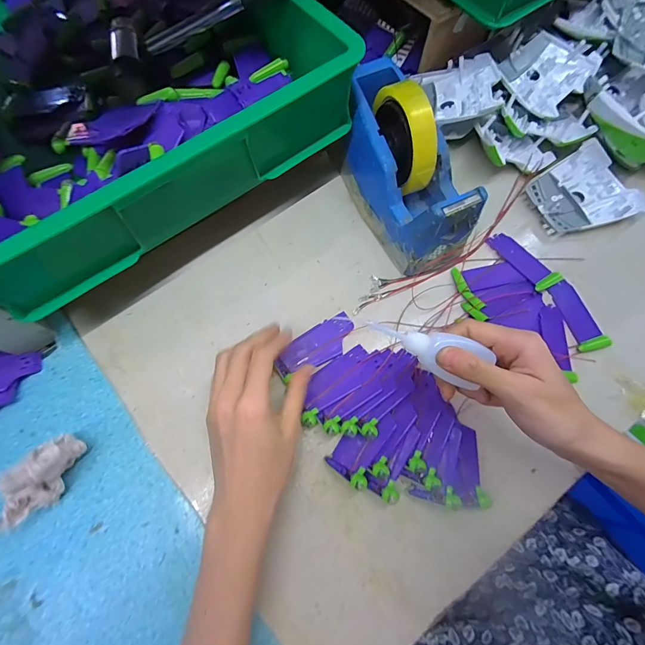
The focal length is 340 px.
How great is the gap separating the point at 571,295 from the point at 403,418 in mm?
229

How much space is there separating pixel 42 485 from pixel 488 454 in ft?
1.259

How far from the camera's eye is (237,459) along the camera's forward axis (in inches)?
9.51

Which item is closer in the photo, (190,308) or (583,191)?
(190,308)

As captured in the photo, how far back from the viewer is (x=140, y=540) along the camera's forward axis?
0.283 meters

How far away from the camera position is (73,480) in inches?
11.53

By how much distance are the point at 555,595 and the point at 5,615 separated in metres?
0.505

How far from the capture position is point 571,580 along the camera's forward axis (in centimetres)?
36.2

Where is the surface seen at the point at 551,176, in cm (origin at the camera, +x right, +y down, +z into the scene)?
(26.3, -16.8, 40.2)

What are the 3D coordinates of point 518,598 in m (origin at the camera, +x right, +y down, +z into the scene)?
(0.204, 0.288, 0.361)

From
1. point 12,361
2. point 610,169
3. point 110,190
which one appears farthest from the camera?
point 610,169

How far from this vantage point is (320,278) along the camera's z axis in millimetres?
371

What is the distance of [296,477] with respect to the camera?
304 millimetres

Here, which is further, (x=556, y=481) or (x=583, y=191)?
(x=583, y=191)

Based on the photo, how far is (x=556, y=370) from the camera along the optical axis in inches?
9.28

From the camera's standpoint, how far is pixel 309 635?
267mm

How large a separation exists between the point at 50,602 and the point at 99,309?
0.256 meters

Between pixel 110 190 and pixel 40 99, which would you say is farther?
pixel 40 99

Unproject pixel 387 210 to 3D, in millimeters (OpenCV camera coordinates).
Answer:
(65, -114, 347)

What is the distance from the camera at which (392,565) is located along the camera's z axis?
28.5cm

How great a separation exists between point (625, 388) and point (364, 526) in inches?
11.11

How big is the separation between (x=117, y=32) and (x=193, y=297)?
25.4 cm

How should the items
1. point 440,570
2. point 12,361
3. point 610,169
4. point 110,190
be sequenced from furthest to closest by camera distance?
point 610,169
point 12,361
point 440,570
point 110,190
